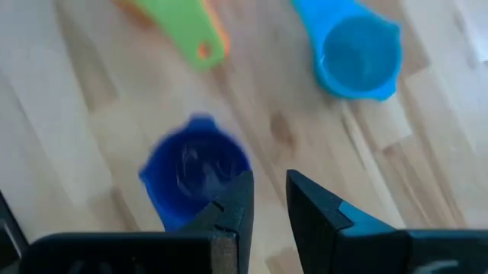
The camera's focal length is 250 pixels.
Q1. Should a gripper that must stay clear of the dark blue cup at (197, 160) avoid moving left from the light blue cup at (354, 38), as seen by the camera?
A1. Yes

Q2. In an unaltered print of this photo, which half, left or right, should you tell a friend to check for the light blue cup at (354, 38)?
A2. Right

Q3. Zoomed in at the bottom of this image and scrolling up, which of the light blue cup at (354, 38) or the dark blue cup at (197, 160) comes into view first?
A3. The dark blue cup

